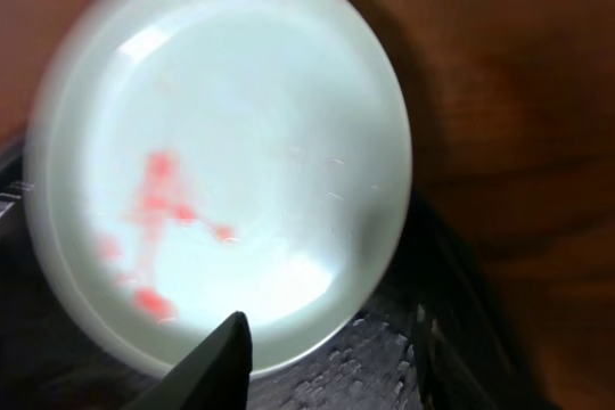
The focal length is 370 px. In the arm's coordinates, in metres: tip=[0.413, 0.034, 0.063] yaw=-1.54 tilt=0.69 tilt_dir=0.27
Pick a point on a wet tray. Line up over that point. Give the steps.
Wet tray: pixel (349, 365)
Going straight down, the gripper lands at: (351, 321)
Error right in the picture ~ -0.002 m
Error up in the picture ~ -0.018 m
Picture right, in the arm's axes = (cos(yaw), sin(yaw)) = (cos(-1.54), sin(-1.54)) = (0.031, -1.000)
Picture up, in the arm's axes = (-sin(yaw), cos(yaw)) = (1.000, 0.031)
Move = error right * picture right + error up * picture up = -0.002 * (0.031, -1.000) + (-0.018) * (1.000, 0.031) = (-0.018, 0.001) m
Target = tip + move = (0.413, 0.034) + (-0.018, 0.001) = (0.395, 0.035) m
Distance to move = sqrt((-0.018)**2 + 0.001**2) = 0.018 m
Already lined up (within 0.02 m)? 0.018 < 0.02, so yes
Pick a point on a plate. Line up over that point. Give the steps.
Plate: pixel (218, 171)
Going straight down, the gripper lands at: (351, 321)
Error right in the picture ~ -0.061 m
Error up in the picture ~ 0.067 m
Picture right, in the arm's axes = (cos(yaw), sin(yaw)) = (cos(-1.54), sin(-1.54)) = (0.031, -1.000)
Picture up, in the arm's axes = (-sin(yaw), cos(yaw)) = (1.000, 0.031)
Move = error right * picture right + error up * picture up = -0.061 * (0.031, -1.000) + 0.067 * (1.000, 0.031) = (0.065, 0.063) m
Target = tip + move = (0.413, 0.034) + (0.065, 0.063) = (0.478, 0.097) m
Distance to move = sqrt(0.065**2 + 0.063**2) = 0.091 m
Already lined up (within 0.02 m)? 0.091 >= 0.02, so no
